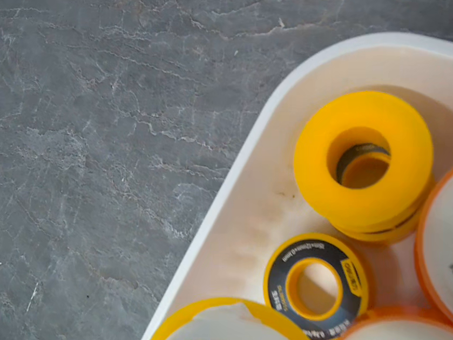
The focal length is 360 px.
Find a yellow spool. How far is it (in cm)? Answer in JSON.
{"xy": [362, 161], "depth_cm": 18.5}
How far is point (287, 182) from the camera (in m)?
0.201
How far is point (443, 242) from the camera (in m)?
0.136
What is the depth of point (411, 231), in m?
0.176
